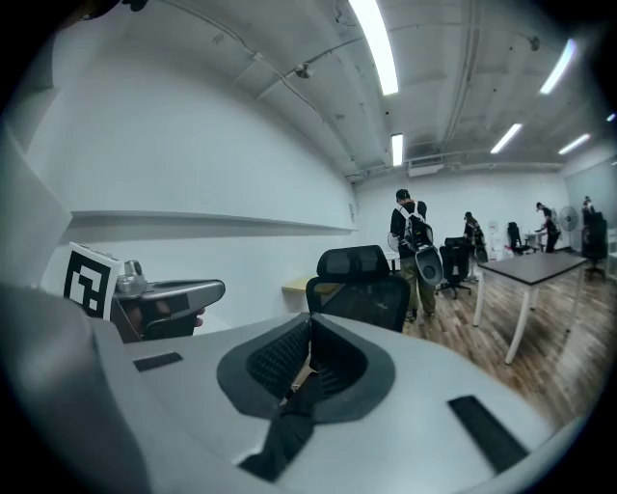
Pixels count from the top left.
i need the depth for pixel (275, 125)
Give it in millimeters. 1581 mm.
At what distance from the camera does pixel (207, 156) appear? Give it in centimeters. 90.3 cm.
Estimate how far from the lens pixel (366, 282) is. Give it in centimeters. 65.1 cm.
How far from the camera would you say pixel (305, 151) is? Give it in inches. 84.5 in.
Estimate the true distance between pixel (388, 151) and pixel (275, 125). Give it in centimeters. 265.6 cm.
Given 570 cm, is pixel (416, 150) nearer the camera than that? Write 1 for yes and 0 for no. 1
